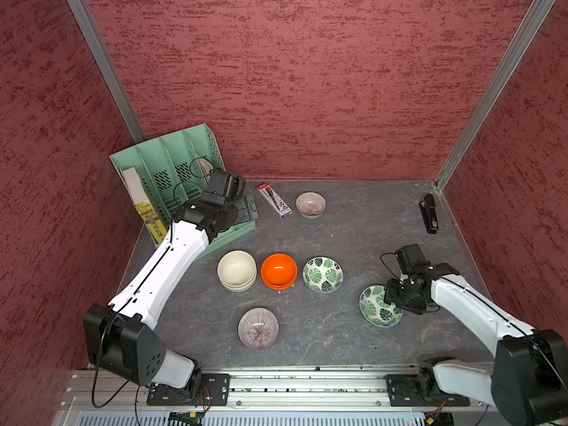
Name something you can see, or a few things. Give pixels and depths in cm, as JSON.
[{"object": "orange bowl", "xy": [278, 272], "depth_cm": 92.8}, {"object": "cream bowl", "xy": [237, 269], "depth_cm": 92.7}, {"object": "striped bowl front", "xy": [258, 328], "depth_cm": 84.3}, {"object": "black stapler", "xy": [427, 207], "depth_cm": 113.3}]
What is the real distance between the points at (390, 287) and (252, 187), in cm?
66.9
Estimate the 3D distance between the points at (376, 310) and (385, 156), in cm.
60.5
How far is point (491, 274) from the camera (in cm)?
96.9
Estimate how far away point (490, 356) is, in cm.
81.8
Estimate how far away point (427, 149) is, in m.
1.150
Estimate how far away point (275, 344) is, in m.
0.827
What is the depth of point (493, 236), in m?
0.962
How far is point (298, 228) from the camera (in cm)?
108.6
